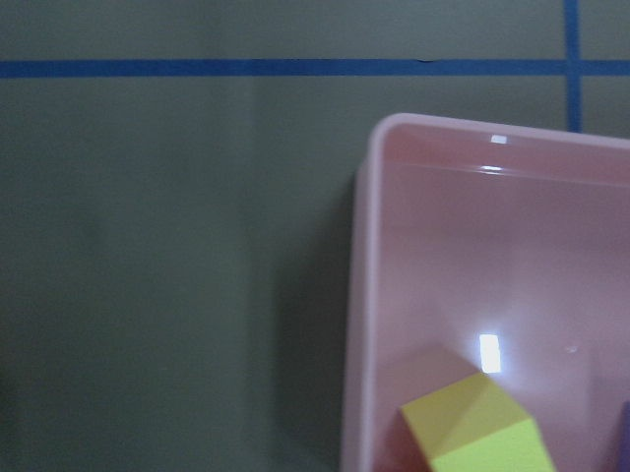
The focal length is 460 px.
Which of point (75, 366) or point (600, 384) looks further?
point (600, 384)

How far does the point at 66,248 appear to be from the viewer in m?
0.284

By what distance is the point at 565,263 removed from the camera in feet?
1.002

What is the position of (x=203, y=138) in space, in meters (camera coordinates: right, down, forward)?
(-0.070, -0.063, 0.286)

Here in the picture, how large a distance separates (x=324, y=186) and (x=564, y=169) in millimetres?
149

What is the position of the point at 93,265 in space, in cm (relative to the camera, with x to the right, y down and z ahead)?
(-13.8, 1.7, 28.5)

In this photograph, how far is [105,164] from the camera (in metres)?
0.284

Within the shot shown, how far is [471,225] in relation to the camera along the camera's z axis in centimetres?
29.9

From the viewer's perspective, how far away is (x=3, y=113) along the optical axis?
11.07 inches

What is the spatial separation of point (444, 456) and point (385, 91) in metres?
0.213

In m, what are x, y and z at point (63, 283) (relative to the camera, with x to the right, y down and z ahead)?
(-0.157, 0.029, 0.284)

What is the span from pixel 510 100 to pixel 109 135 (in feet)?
0.842

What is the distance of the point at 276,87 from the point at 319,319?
5.86 inches

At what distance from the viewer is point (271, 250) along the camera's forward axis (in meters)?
0.288

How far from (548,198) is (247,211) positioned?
0.197 m

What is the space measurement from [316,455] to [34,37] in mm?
319

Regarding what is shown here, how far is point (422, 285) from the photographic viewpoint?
297mm

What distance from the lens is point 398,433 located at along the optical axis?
0.295 m

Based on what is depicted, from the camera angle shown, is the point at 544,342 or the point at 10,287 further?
the point at 544,342

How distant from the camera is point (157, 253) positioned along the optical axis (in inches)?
11.24

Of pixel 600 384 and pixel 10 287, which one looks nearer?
pixel 10 287
